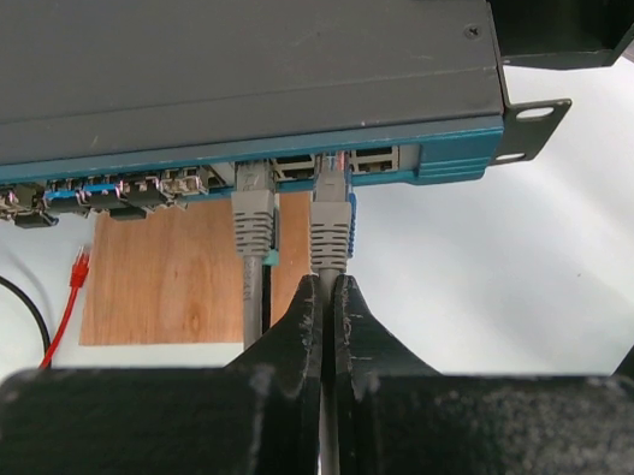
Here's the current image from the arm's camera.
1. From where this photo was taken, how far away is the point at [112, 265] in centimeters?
47.3cm, roughly.
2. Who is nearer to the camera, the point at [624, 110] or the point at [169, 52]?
Going with the point at [169, 52].
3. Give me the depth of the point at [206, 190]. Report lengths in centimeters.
The camera is 16.8cm from the point at [206, 190].
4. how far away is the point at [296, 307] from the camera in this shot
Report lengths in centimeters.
11.4cm, roughly.
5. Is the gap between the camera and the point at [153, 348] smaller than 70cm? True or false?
true
